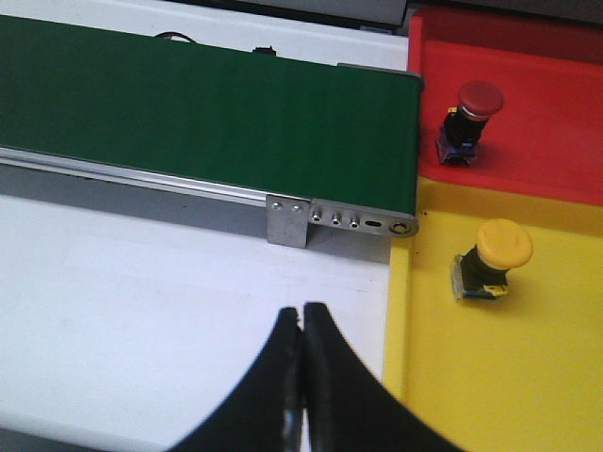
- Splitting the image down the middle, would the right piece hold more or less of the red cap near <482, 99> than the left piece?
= more
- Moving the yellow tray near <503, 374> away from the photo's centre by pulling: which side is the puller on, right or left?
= right
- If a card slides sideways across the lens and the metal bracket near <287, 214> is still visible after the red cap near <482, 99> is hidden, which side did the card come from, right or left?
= right
